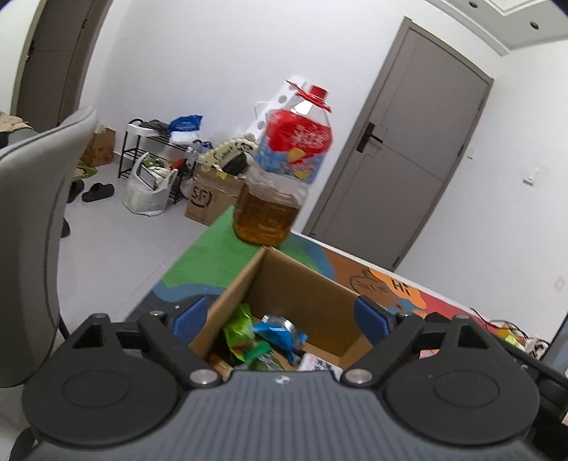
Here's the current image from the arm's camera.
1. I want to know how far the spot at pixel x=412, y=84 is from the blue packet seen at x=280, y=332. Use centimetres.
~197 centimeters.
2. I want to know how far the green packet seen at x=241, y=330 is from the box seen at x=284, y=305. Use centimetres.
~7 centimeters.
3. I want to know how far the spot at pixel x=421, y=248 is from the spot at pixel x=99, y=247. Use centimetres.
~219 centimeters.
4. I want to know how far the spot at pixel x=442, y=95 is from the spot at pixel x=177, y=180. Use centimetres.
~210 centimeters.
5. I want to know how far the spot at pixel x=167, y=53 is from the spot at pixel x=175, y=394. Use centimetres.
~235 centimeters.
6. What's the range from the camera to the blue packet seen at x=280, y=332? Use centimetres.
~27 centimeters.
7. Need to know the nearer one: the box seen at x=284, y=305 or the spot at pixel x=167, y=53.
The box seen at x=284, y=305.
